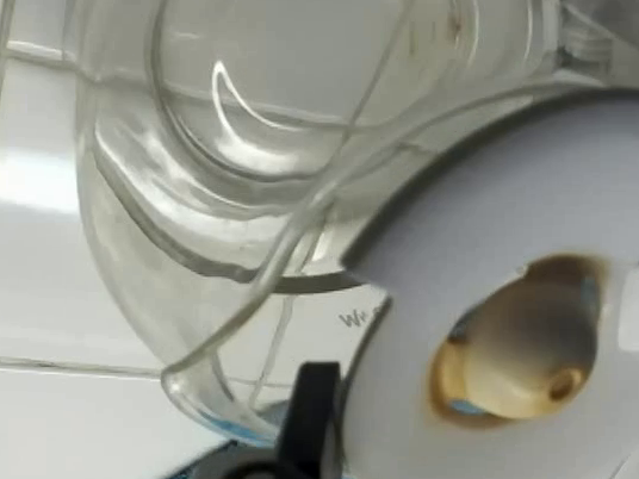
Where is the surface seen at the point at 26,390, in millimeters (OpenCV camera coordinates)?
(-105, 55, 328)

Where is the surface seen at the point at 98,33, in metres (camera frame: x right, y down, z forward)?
(-0.062, -0.059, 0.263)

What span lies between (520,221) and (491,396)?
3.9 centimetres

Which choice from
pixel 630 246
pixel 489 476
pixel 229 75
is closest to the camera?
pixel 630 246

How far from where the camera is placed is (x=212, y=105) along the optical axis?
278 millimetres

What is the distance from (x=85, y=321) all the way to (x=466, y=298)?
19.6cm

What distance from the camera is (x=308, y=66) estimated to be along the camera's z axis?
0.28 m

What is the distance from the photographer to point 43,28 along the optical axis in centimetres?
25.9

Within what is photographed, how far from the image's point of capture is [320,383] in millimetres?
145

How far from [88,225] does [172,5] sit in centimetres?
7.9

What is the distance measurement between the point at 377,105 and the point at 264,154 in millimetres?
40

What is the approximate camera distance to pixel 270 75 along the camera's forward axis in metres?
0.28

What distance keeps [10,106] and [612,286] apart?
0.18 m

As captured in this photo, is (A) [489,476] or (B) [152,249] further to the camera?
(B) [152,249]

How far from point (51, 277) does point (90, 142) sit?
0.05 meters

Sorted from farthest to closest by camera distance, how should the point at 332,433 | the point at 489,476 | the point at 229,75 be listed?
1. the point at 229,75
2. the point at 489,476
3. the point at 332,433

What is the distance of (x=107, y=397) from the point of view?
0.34 meters

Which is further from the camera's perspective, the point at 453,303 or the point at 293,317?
the point at 293,317

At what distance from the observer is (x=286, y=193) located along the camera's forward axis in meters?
0.29

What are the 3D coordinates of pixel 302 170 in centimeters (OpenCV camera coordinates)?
(-0.5, -2.2, 29.1)

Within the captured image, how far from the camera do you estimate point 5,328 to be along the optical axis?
31.1cm

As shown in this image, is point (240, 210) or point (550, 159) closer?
point (550, 159)

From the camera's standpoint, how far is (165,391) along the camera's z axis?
34.4 centimetres
